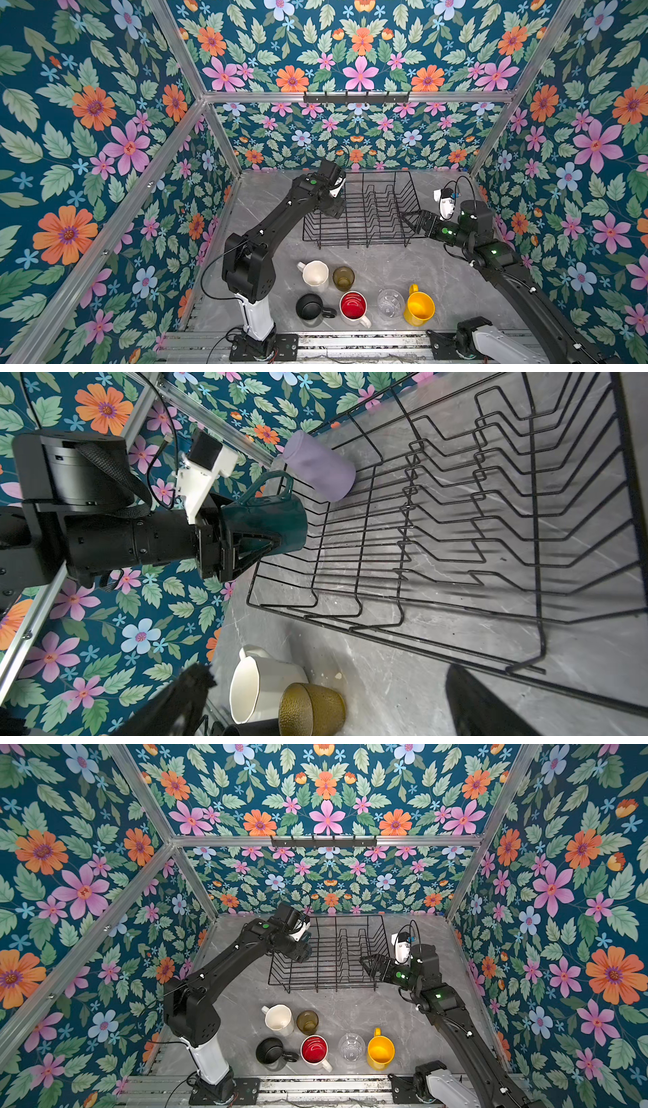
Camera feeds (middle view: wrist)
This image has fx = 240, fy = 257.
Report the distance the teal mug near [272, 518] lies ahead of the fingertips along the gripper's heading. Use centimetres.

23.6 cm

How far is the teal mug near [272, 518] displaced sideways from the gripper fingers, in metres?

left 0.062 m

